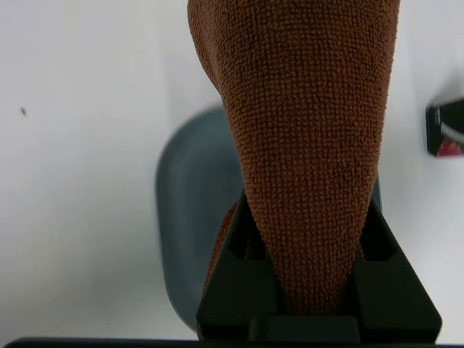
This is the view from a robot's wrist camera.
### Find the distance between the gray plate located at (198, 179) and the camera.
0.193 m.

